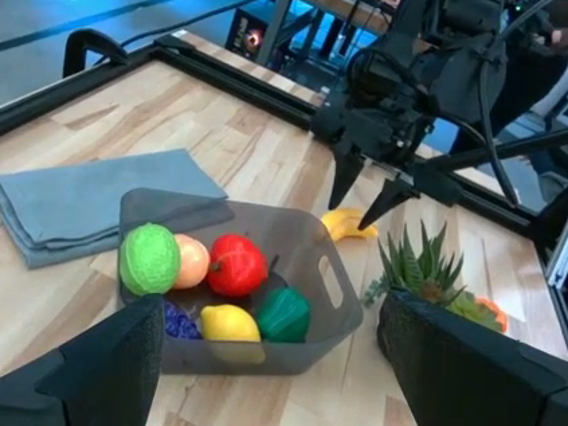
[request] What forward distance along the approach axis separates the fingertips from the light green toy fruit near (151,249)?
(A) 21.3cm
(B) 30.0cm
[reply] (A) 21.3cm
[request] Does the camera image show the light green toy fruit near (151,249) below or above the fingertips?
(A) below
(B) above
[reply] (B) above
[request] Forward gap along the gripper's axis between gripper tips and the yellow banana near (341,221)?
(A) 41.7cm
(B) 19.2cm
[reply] (A) 41.7cm
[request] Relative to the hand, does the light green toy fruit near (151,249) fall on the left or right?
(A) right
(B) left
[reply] (B) left
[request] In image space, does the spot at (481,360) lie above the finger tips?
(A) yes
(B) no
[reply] (B) no
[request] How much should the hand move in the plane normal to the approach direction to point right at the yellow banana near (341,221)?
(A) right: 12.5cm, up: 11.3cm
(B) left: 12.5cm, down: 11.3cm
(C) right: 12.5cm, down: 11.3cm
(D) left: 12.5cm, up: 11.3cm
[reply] (C) right: 12.5cm, down: 11.3cm
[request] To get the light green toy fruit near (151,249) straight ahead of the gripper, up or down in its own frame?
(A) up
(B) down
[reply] (B) down
